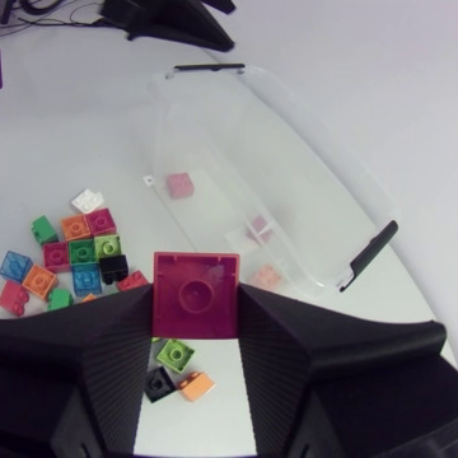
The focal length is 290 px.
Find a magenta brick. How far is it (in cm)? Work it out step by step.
Location: (195, 293)
Edge pixels: (195, 253), (195, 339)
Span in pixels = 339 - 253 = 86 px
True span ≈ 3.2 cm
Depth = focal length * true span / span in pixels = 290 * 3.2 / 86 = 10.8 cm
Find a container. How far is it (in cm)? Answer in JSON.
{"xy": [305, 178], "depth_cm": 36.7}
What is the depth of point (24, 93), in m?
0.478
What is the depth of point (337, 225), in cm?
34.4
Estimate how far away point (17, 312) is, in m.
0.257
